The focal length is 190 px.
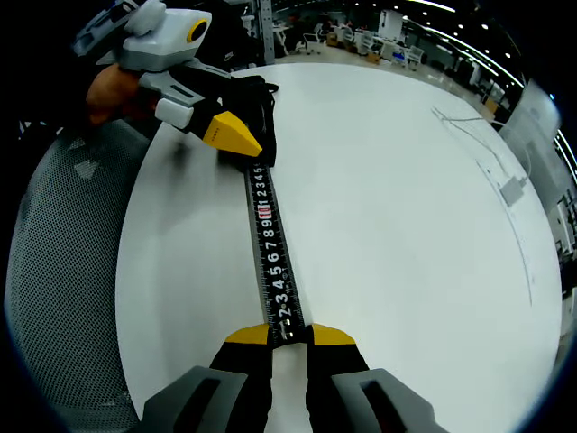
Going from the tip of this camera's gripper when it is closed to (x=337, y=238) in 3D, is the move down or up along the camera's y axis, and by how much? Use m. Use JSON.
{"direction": "up", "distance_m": 0.055}

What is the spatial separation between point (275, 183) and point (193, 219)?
0.084 m

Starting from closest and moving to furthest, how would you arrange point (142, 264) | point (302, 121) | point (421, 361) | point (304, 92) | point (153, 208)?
point (421, 361) < point (142, 264) < point (153, 208) < point (302, 121) < point (304, 92)

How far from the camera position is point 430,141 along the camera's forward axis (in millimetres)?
202

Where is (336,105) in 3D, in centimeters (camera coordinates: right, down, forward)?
(6.8, -18.4, 23.0)

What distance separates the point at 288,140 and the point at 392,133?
14.1 cm

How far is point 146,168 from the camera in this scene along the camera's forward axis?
0.199 metres

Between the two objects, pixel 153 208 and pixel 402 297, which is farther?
pixel 153 208

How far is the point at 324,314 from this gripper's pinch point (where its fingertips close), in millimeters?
20

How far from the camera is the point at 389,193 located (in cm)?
16.5

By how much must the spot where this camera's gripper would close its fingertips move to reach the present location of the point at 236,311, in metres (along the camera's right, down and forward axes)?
(-0.043, -0.002, 0.003)

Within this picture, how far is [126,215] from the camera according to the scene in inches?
6.65

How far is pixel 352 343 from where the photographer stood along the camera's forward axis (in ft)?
0.259

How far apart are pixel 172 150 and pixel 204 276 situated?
0.608ft

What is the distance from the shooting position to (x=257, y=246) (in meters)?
0.134

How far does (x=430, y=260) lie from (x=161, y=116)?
0.873ft

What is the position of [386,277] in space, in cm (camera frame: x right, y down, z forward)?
(7.6, 3.7, 13.4)

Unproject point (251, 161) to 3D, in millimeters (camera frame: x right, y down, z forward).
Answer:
(-38, -68, 175)

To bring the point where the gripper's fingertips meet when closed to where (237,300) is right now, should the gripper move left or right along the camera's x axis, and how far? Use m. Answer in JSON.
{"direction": "left", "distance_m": 0.043}

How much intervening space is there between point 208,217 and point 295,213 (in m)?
0.077

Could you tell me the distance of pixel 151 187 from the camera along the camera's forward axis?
183mm

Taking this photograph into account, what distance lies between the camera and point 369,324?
0.120 metres

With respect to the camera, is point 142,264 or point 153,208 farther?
point 153,208

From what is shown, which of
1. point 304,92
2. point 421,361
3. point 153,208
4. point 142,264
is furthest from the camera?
point 304,92

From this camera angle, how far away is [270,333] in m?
0.094

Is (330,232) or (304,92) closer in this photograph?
(330,232)

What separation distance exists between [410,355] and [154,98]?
30.8 cm
